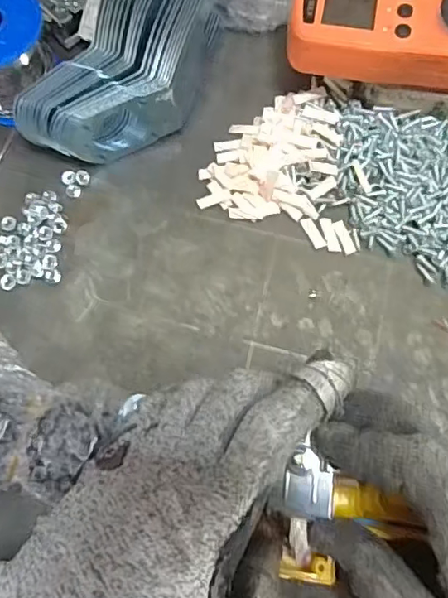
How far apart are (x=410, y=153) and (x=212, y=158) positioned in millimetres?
122

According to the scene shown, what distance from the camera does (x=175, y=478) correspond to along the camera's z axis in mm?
211

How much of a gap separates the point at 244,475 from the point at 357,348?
0.447ft

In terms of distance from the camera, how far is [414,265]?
12.74 inches

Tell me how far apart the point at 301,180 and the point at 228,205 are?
48 mm

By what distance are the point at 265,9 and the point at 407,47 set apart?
10.8cm

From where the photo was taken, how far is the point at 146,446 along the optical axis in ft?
0.74

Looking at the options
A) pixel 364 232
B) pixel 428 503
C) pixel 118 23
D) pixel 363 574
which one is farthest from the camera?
pixel 364 232

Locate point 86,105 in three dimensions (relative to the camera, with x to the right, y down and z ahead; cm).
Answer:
(-7.6, -10.7, 29.0)

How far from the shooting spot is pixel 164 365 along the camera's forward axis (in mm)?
311

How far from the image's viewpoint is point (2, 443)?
0.835 ft

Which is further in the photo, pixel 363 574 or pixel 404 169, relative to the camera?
pixel 404 169

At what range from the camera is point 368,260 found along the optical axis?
0.33 m

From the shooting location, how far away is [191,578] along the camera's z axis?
19.8 cm

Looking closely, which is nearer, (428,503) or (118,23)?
(428,503)

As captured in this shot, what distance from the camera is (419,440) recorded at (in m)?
0.21

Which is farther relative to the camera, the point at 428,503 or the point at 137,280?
the point at 137,280

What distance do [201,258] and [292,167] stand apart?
78 mm

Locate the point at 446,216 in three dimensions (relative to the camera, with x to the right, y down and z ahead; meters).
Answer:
(0.131, -0.049, 0.325)

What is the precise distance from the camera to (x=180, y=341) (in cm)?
31.5

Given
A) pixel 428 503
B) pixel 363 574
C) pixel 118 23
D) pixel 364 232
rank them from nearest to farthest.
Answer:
pixel 428 503, pixel 363 574, pixel 118 23, pixel 364 232

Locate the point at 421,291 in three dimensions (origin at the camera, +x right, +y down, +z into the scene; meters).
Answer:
(0.113, -0.005, 0.322)

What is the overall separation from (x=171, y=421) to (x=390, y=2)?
25.1cm
